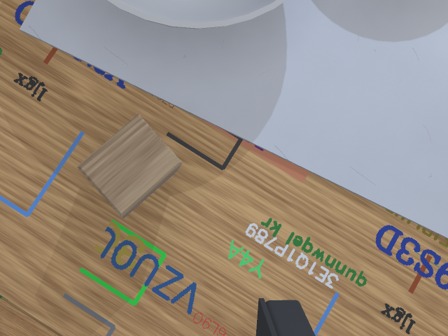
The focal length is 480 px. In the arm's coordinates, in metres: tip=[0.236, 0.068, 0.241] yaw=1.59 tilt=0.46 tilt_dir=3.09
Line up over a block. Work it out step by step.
Block: pixel (130, 166)
Where the gripper would land: (130, 271)
Error right in the picture: about 0.000 m
Error up in the picture: about 0.054 m
Picture right, in the arm's axes = (cos(yaw), sin(yaw)) = (cos(1.59), sin(1.59)) = (-0.019, 1.000)
Picture up, in the arm's axes = (-sin(yaw), cos(yaw)) = (-1.000, -0.019)
Move = error right * picture right + error up * picture up = 0.000 * (-0.019, 1.000) + 0.054 * (-1.000, -0.019) = (-0.054, -0.001) m
Goal = tip + move = (0.236, 0.068) + (-0.054, -0.001) = (0.182, 0.067) m
Distance to move = sqrt((-0.054)^2 + (-0.001)^2) = 0.054 m
Lined up to begin with (within 0.02 m)? 0.054 >= 0.02, so no
